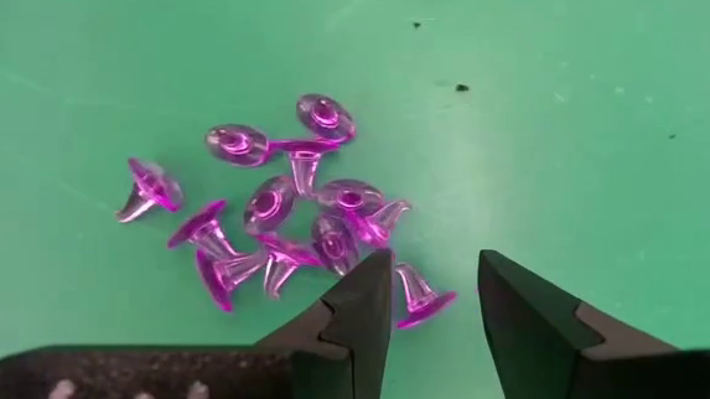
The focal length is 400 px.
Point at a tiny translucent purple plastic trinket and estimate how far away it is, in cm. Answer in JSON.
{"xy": [154, 190], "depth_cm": 14.0}
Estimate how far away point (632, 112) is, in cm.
16.9
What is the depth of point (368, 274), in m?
0.087
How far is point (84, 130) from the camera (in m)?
0.144
